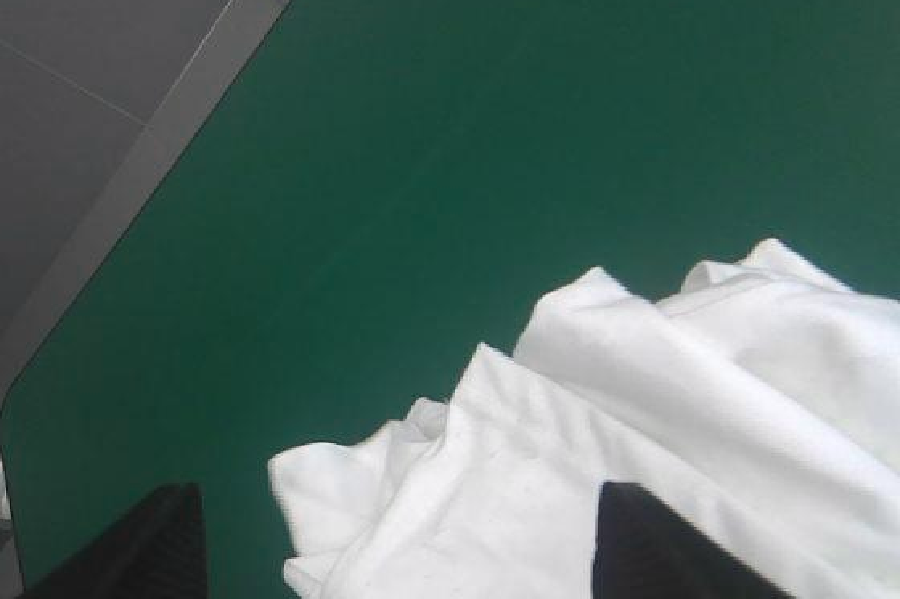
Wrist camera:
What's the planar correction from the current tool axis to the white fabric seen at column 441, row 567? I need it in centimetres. 2 centimeters right, then 7 centimeters down
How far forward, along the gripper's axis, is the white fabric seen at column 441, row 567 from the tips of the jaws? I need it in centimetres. 9 centimeters
